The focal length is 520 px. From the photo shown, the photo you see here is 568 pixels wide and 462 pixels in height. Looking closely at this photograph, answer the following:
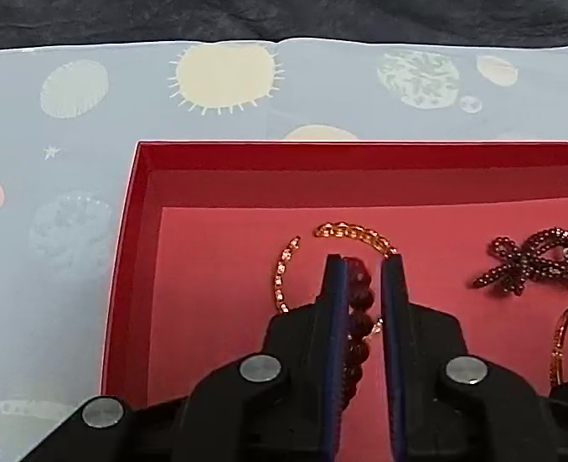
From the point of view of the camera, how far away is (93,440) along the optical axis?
2.64 inches

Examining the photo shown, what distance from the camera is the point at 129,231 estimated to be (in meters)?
0.195

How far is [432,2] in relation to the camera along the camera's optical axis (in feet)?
2.253

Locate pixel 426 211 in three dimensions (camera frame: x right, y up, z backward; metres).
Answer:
(0.070, 0.009, -0.249)

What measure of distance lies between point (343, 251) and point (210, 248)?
0.201ft

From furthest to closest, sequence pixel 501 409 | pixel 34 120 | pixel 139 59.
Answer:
pixel 139 59, pixel 34 120, pixel 501 409

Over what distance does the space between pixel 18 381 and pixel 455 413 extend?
20.3 centimetres

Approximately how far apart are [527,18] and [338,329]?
78.8 centimetres

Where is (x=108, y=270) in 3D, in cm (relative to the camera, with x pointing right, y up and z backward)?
(-8.3, -2.1, -23.6)

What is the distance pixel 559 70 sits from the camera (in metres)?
0.303

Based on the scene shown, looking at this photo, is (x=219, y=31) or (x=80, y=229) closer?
(x=80, y=229)

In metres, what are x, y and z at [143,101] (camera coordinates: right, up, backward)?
(-0.083, 0.072, -0.287)

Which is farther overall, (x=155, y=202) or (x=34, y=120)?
(x=34, y=120)

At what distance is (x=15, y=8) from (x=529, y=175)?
0.731m

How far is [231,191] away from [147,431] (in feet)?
0.552

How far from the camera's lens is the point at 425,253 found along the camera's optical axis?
0.238m

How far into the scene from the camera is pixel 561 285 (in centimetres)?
22.8

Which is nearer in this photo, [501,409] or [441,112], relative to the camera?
[501,409]

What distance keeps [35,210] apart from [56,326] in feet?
0.215

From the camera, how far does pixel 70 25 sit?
679mm

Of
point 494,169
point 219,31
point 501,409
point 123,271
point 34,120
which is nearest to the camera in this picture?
point 501,409

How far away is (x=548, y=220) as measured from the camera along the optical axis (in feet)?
0.804

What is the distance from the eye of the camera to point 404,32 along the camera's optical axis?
0.729 meters
